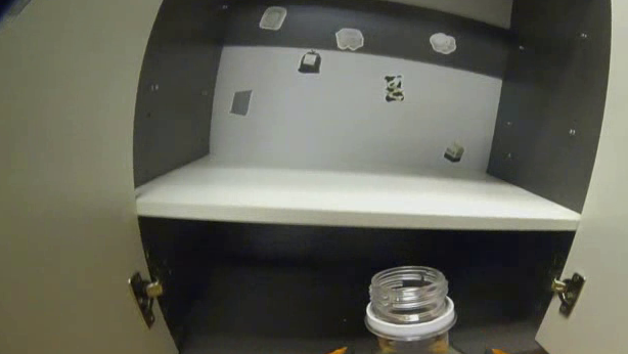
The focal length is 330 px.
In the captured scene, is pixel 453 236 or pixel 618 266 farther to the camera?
pixel 453 236

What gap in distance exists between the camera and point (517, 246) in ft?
1.210

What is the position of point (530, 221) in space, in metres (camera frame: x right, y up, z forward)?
(0.198, -0.044, 0.251)

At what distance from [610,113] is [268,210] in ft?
1.131

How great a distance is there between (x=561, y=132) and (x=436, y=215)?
241mm

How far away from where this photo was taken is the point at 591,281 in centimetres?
21.4

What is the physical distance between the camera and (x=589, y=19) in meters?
0.259

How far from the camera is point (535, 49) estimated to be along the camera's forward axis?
0.384 meters

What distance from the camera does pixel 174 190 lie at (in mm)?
284

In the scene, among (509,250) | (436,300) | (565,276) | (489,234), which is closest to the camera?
(436,300)

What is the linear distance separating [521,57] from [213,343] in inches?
24.54

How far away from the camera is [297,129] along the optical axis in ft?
1.700

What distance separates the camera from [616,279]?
0.602ft

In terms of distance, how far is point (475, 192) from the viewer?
0.345 metres

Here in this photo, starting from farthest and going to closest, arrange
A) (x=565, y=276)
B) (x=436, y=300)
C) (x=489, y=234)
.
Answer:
(x=489, y=234), (x=565, y=276), (x=436, y=300)

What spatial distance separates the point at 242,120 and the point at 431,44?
329 millimetres

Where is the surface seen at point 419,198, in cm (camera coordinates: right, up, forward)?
(10.1, -2.4, 30.2)

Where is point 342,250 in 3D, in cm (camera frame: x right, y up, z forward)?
(4.3, -13.3, 51.6)

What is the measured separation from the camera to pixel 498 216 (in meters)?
0.250

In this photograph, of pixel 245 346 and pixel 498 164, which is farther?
pixel 498 164

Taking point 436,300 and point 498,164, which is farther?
point 498,164

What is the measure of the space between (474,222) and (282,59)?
39.9cm

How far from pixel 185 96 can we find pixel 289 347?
1.144 feet
